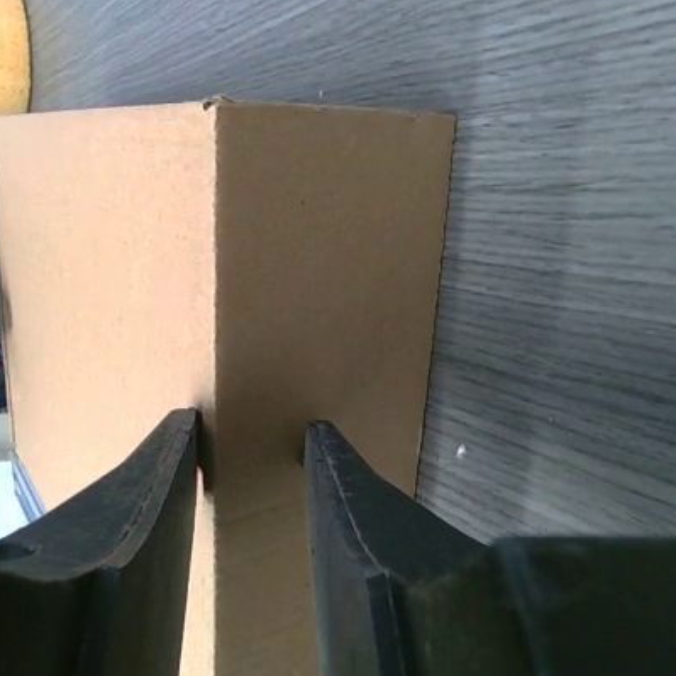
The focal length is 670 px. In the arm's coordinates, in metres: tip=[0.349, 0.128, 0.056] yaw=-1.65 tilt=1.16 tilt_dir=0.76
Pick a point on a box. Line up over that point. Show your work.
Box: at (231, 258)
Spot straight below the gripper: (410, 398)
Error right in the image ≈ 0.012 m (measured in the arm's xy plane; from this camera angle, the point appears left of the landing spot)
Error up in the image ≈ 0.039 m
Image right, in the arm's axes = (cos(yaw), sin(yaw)) = (cos(-1.65), sin(-1.65)) = (-0.079, -0.997)
Image up, in the arm's axes = (-sin(yaw), cos(yaw)) = (0.997, -0.079)
Move = error right × image right + error up × image up = 0.012 × (-0.079, -0.997) + 0.039 × (0.997, -0.079) = (0.038, -0.015) m
Goal = tip + move = (0.349, 0.128) + (0.038, -0.015) = (0.387, 0.113) m
Length of the move = √(0.038² + (-0.015)²) = 0.041 m
Lined up to begin with (within 0.02 m)? 0.041 ≥ 0.02, so no
